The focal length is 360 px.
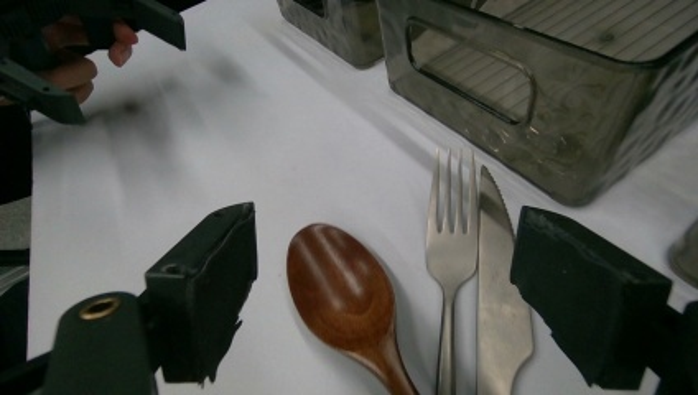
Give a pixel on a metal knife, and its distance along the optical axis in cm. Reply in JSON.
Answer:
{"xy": [497, 278], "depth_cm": 15.2}

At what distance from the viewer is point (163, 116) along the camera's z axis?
304 mm

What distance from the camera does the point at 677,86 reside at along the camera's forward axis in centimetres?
13.1

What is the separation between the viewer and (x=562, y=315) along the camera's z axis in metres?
0.077

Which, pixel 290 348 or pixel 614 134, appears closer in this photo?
pixel 614 134

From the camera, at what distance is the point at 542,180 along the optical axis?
171mm

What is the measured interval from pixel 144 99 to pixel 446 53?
27.6 centimetres

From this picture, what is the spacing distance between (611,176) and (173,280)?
0.177 meters

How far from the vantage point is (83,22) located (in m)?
0.246

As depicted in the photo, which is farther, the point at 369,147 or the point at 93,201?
the point at 93,201

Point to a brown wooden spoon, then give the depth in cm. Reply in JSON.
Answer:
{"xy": [343, 288], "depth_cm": 14.9}

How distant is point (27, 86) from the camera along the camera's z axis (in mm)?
194

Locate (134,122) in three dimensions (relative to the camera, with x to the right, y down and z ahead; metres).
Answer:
(-0.186, -0.065, 0.309)

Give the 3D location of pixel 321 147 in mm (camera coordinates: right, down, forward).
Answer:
(-17, -32, 233)

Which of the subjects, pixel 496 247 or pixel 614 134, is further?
pixel 496 247

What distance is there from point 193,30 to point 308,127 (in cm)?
25.8

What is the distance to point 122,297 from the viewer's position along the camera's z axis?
2.44 inches

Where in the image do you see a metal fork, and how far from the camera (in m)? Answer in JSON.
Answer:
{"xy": [451, 223], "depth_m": 0.176}

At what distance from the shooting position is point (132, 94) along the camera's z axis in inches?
13.42

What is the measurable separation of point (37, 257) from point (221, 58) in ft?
0.728
